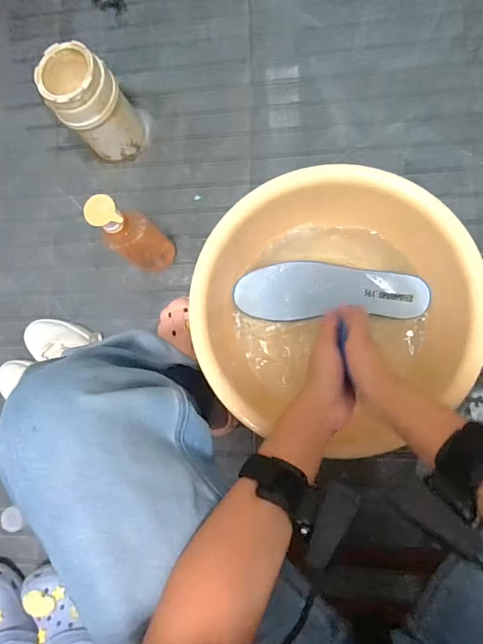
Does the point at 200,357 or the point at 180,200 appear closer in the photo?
the point at 200,357

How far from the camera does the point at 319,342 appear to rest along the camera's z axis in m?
0.407

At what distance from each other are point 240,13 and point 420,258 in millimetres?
634

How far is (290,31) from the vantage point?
767 millimetres

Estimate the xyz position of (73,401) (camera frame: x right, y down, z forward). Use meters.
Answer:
(-0.123, 0.058, 0.300)

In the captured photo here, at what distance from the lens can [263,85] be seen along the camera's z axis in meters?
0.769

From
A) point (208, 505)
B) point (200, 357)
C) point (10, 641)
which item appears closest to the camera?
point (208, 505)

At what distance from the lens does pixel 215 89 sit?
786mm

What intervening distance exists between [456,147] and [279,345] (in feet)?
1.623

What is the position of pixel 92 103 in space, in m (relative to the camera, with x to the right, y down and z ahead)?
(-0.234, -0.344, 0.646)

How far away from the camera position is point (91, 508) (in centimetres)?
28.6

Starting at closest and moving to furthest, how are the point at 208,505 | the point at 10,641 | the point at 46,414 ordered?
the point at 46,414, the point at 208,505, the point at 10,641

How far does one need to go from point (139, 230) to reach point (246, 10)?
0.522 meters

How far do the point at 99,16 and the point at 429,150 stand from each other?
697 mm

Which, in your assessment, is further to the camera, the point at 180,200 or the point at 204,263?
the point at 180,200

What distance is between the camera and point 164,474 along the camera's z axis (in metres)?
0.330

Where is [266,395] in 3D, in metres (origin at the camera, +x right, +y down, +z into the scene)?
(0.031, 0.091, 0.505)

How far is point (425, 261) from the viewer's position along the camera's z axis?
489 mm

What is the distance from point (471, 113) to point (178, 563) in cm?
81.7

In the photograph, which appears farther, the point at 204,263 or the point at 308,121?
the point at 308,121

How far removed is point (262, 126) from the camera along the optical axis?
766 mm

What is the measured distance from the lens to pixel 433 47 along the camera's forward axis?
73.9cm

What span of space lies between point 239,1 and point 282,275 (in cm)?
61.9
